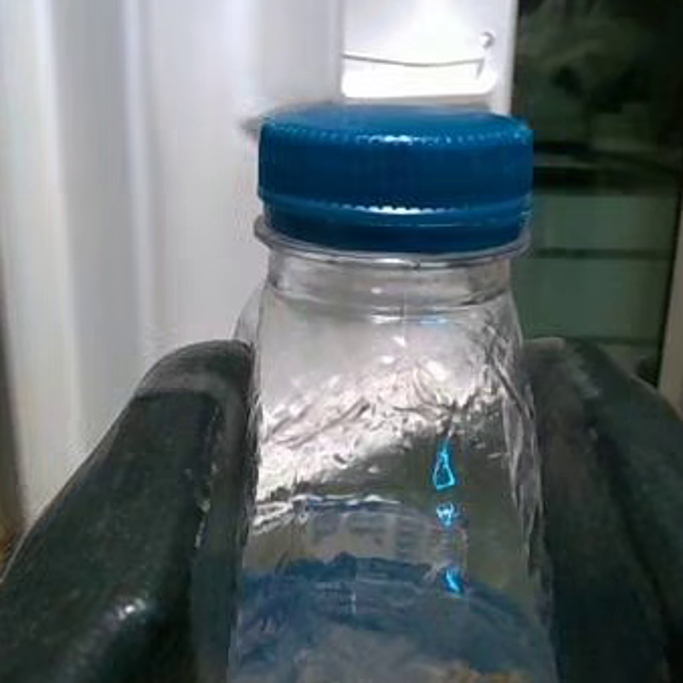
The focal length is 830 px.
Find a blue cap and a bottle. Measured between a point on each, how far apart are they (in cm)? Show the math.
Blue cap: at (354, 178), depth ≈ 7.6 cm
Bottle: at (391, 645), depth ≈ 8.9 cm
Offset in the image plane ≈ 4.9 cm
Depth offset = 8.9 − 7.6 = 1.3 cm
Straight-line distance = √(offset in the image plane² + depth offset²) = √(4.9² + 1.3²) = 5.1 cm
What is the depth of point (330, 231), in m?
0.08
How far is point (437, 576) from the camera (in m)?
0.09
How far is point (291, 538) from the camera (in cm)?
8.8
